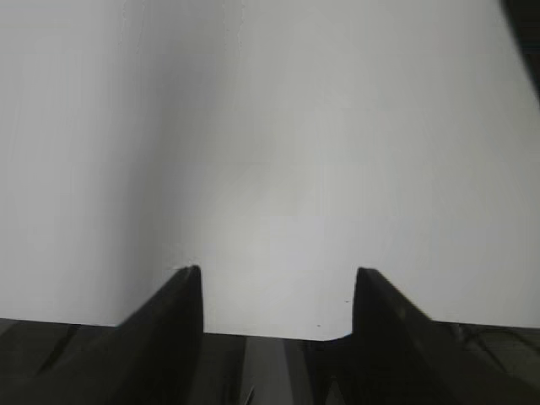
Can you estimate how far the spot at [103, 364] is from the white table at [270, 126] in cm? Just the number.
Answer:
26.3
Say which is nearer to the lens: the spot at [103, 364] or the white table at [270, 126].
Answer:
spot at [103, 364]
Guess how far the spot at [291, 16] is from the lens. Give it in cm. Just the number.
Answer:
31.4
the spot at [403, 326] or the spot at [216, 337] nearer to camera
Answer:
spot at [403, 326]
